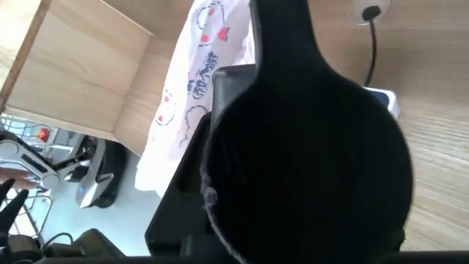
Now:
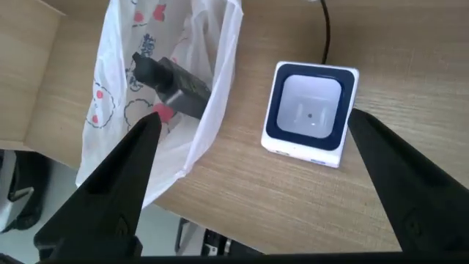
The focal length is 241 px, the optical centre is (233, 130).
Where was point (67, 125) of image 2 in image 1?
[142, 122]
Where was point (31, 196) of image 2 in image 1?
[111, 181]
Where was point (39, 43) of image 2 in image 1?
[133, 57]
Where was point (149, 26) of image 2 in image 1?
[214, 46]
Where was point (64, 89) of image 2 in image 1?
[145, 93]
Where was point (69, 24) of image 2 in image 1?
[155, 42]
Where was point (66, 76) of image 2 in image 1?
[147, 83]
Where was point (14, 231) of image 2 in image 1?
[96, 207]
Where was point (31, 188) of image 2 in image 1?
[112, 174]
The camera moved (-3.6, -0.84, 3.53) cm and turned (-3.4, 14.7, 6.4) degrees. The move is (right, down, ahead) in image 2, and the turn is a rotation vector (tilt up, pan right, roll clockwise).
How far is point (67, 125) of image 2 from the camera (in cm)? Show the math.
Match in image 1: (142, 122)
Lens distortion: small
Without the rotation = (142, 122) rotated by (3.4, -14.7, -6.4) degrees = (60, 121)
Parallax in x = 60 - 67 = -7 px, too small to triangulate
Depth ≈ 49.5 cm
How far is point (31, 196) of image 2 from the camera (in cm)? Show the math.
Match in image 1: (111, 181)
Lens distortion: small
Without the rotation = (111, 181) rotated by (3.4, -14.7, -6.4) degrees = (30, 194)
Parallax in y = 194 - 196 = -2 px, too small to triangulate
Depth ≈ 150.2 cm
